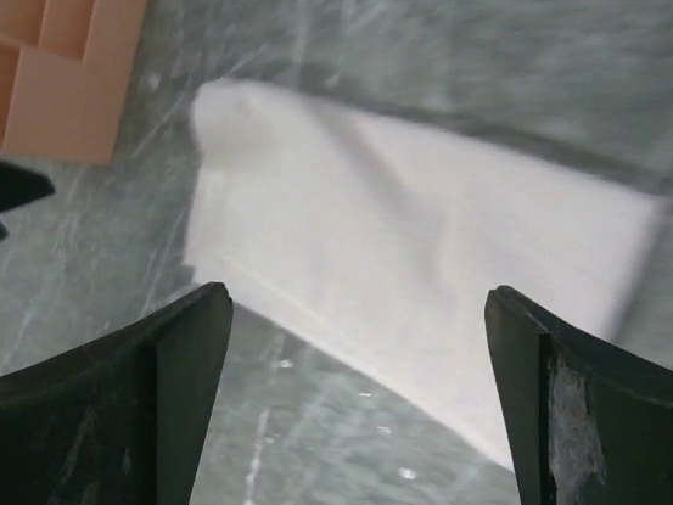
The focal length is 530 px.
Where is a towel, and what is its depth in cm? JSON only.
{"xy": [370, 215], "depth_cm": 34.1}
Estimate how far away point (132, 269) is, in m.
0.458
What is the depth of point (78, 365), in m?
0.086
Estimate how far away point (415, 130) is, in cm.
32.7
